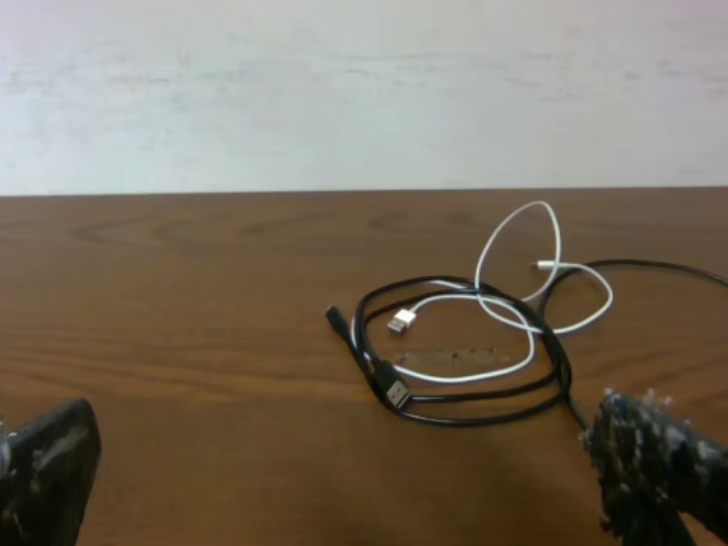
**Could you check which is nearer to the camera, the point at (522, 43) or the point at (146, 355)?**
point at (146, 355)

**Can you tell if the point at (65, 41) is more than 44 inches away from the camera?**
no

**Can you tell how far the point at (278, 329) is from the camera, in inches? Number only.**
15.1

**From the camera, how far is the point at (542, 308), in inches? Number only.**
15.9

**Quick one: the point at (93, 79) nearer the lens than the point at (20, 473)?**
no

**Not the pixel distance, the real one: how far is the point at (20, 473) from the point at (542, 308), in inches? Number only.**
15.2

